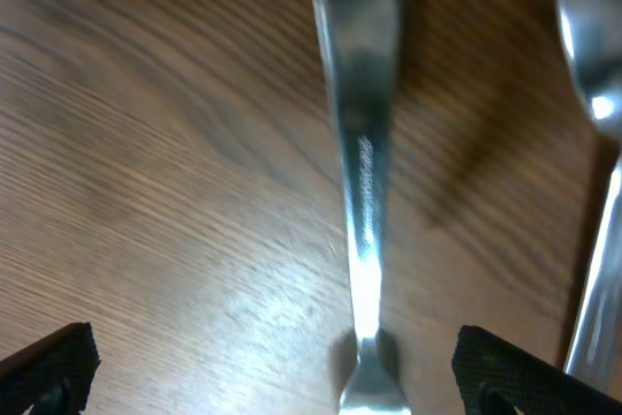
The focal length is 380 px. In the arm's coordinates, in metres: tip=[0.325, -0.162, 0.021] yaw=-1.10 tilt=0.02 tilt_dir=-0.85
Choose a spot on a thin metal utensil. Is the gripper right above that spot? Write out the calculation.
Thin metal utensil: pixel (359, 27)
Where the gripper would land: (269, 272)
Offset right in the image ~ 0.022 m
Offset up in the image ~ 0.073 m
Image right, in the arm's axes = (cos(yaw), sin(yaw)) = (cos(-1.10), sin(-1.10)) = (0.454, -0.891)
Image up, in the arm's axes = (-sin(yaw), cos(yaw)) = (0.891, 0.454)
Move = offset right * image right + offset up * image up = 0.022 * (0.454, -0.891) + 0.073 * (0.891, 0.454) = (0.075, 0.014) m
New position = tip + move = (0.325, -0.162) + (0.075, 0.014) = (0.400, -0.148) m
Distance to move = sqrt(0.075**2 + 0.014**2) = 0.076 m
Lined up (within 0.02 m)? 0.076 >= 0.02, so no
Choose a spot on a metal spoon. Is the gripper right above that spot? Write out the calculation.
Metal spoon: pixel (600, 22)
Where the gripper would land: (269, 272)
Offset right in the image ~ 0.081 m
Offset up in the image ~ 0.075 m
Image right, in the arm's axes = (cos(yaw), sin(yaw)) = (cos(-1.10), sin(-1.10)) = (0.454, -0.891)
Image up, in the arm's axes = (-sin(yaw), cos(yaw)) = (0.891, 0.454)
Move = offset right * image right + offset up * image up = 0.081 * (0.454, -0.891) + 0.075 * (0.891, 0.454) = (0.104, -0.038) m
New position = tip + move = (0.325, -0.162) + (0.104, -0.038) = (0.429, -0.200) m
Distance to move = sqrt(0.104**2 + (-0.038)**2) = 0.111 m
Lined up (within 0.02 m)? 0.111 >= 0.02, so no
